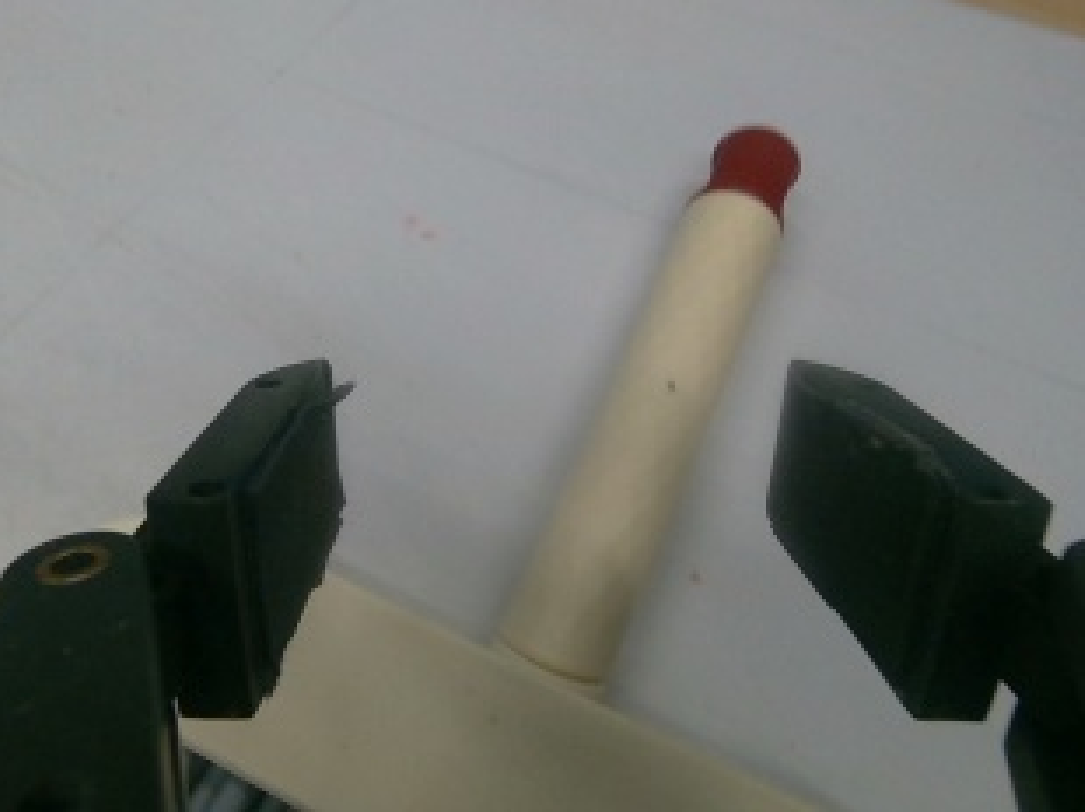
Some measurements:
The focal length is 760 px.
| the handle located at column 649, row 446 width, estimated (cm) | 2 |
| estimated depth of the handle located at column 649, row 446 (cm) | 15 |
